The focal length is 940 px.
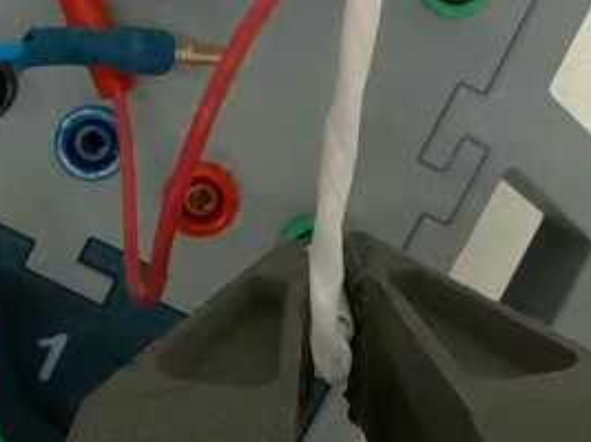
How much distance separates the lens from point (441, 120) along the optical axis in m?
0.175

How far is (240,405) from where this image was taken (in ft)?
0.278

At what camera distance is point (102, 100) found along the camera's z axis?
16.9 centimetres

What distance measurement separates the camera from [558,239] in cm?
19.5

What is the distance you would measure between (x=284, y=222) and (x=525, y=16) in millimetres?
59

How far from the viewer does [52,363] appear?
0.179 meters

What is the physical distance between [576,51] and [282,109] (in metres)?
0.123

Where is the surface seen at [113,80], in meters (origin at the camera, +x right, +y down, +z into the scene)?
(-0.031, -0.024, 0.158)

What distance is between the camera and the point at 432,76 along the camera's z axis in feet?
0.567

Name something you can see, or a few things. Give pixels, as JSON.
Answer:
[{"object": "white wire", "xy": [359, 20]}]

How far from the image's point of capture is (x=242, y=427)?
0.267 ft

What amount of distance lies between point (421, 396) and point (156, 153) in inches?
3.49

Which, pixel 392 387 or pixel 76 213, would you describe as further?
pixel 76 213

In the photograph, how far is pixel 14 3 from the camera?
16.4cm

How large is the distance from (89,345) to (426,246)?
2.58 inches

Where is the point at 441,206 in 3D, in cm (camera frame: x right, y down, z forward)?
(2.7, -0.3, 17.8)

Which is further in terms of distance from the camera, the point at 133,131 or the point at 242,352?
the point at 133,131
